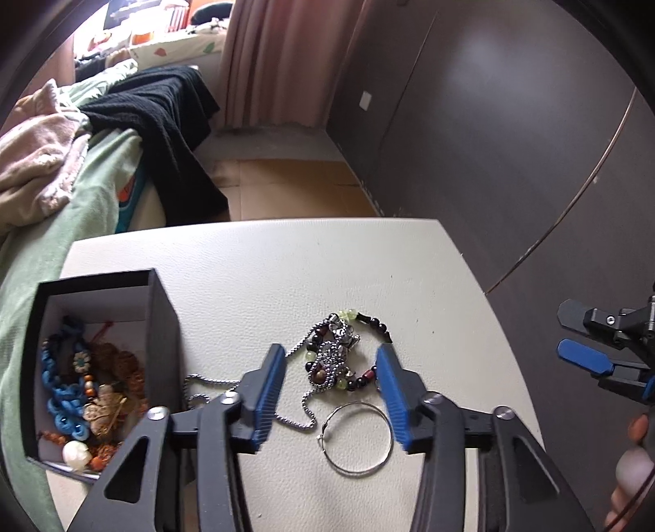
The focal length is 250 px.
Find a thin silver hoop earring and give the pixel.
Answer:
[360,440]

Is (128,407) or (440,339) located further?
(440,339)

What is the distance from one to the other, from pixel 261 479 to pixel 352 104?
4.713 ft

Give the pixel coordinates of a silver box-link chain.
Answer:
(215,382)

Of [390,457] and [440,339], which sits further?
[440,339]

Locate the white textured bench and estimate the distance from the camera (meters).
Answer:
(327,262), 0.219 meters

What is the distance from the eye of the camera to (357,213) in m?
0.99

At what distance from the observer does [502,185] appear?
476 mm

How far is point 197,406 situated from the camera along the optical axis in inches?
5.06

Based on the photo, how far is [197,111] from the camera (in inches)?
27.10

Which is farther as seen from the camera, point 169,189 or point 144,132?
point 169,189

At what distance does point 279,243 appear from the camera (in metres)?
0.22

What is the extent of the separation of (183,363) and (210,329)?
0.03 metres

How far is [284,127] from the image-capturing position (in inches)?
51.10

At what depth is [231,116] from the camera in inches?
43.14

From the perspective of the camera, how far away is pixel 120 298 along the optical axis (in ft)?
0.38

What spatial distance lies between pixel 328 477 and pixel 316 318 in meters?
0.11

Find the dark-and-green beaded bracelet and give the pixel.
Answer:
[348,356]

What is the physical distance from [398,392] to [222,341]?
0.406ft

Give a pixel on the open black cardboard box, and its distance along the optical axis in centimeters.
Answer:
(163,323), 11.9 centimeters

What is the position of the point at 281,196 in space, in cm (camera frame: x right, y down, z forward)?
(-18.9, -34.9, 94.6)

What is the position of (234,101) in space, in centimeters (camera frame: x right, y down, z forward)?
(-50.9, -98.0, 101.4)
